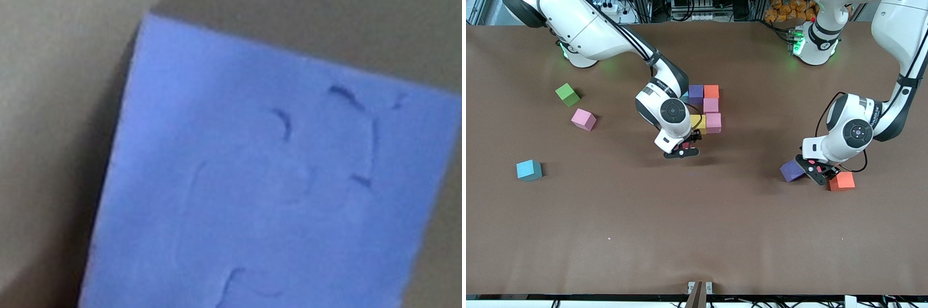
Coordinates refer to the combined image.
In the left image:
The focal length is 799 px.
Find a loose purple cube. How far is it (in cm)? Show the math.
Pixel: (274, 198)
Edge pixels: (108, 162), (419, 244)
Span in the image = sqrt((419 - 108)^2 + (244 - 162)^2) = 322 px
Real span ≈ 6.2 cm
Distance = focal length * real span / span in the image = 799 * 6.2 / 322 = 15.4 cm
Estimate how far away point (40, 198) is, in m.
0.212
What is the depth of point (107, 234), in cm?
15.4
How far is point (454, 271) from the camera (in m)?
0.218
